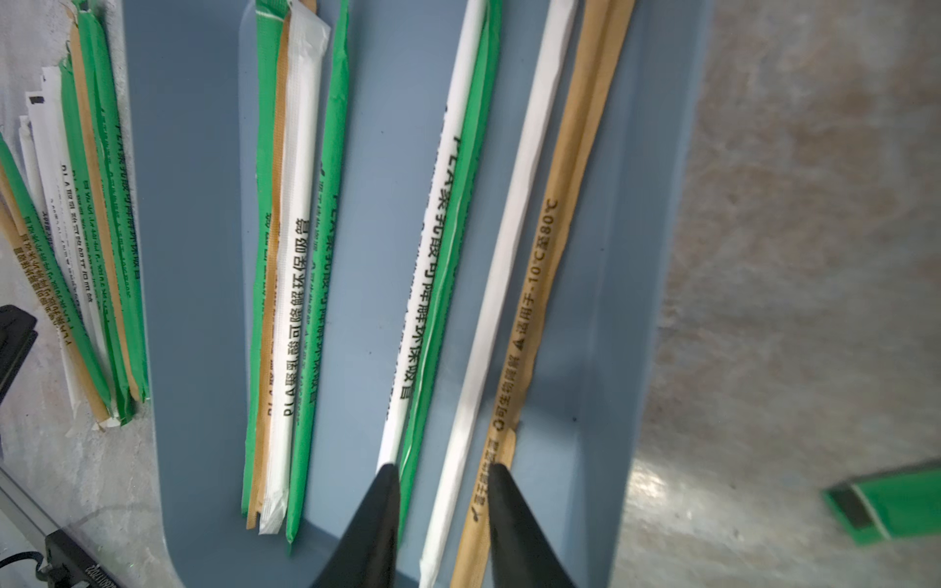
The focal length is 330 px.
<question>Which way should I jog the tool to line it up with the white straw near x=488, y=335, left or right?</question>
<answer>right</answer>
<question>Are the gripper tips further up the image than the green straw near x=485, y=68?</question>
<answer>no</answer>
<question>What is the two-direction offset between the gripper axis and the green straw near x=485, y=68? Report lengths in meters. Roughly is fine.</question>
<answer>right by 0.01 and up by 0.10</answer>
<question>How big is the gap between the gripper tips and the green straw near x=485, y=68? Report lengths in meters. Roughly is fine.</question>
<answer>0.12</answer>
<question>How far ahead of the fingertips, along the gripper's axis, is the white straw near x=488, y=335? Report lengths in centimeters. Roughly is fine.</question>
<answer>3</answer>
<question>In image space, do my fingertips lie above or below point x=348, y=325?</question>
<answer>below</answer>
